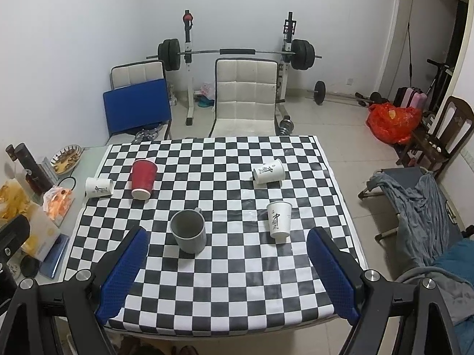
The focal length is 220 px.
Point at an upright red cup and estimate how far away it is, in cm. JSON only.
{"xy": [142, 178], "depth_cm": 67.4}
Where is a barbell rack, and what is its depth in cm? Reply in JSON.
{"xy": [236, 52], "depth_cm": 195.0}
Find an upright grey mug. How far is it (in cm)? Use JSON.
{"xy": [189, 231], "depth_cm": 57.2}
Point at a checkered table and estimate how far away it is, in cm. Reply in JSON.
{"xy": [229, 277], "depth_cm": 52.6}
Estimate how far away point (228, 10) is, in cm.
189.1
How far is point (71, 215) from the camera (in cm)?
63.7
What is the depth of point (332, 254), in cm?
9.0
